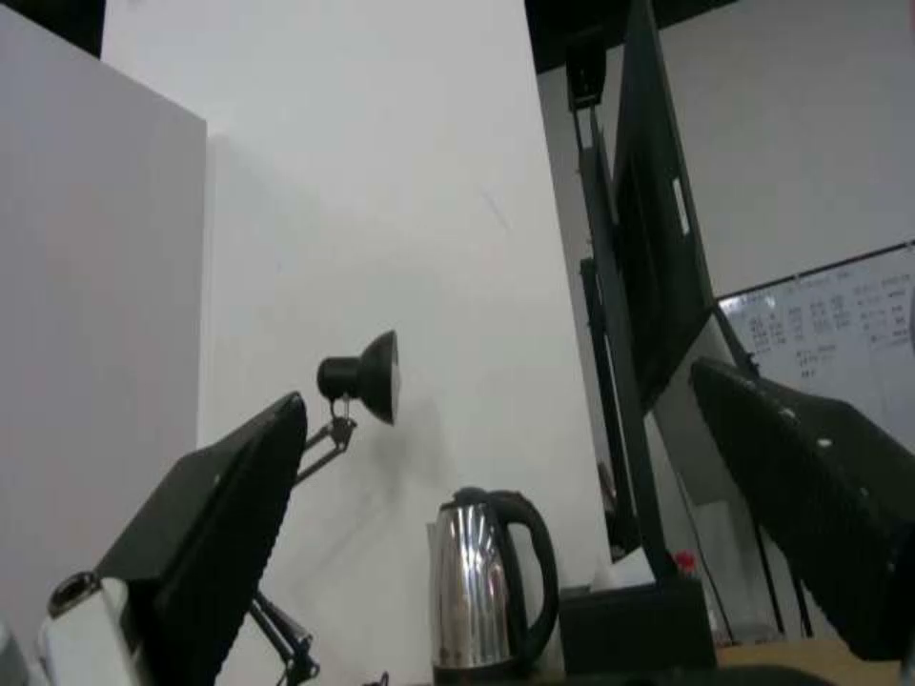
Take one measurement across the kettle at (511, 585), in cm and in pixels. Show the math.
Physical size ~ 20.1 cm
Edges: (430, 585), (557, 585)
Size in pixels = 557 - 430 = 127 px
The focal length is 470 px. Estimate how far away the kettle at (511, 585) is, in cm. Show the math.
Depth = focal length * physical size / size in pixels = 470 * 20.1 / 127 = 74.4 cm
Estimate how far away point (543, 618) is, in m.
0.724
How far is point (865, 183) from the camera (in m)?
2.385
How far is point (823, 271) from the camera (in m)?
2.431
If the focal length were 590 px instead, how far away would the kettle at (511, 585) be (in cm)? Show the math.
Depth = focal length * physical size / size in pixels = 590 * 20.1 / 127 = 93.4 cm
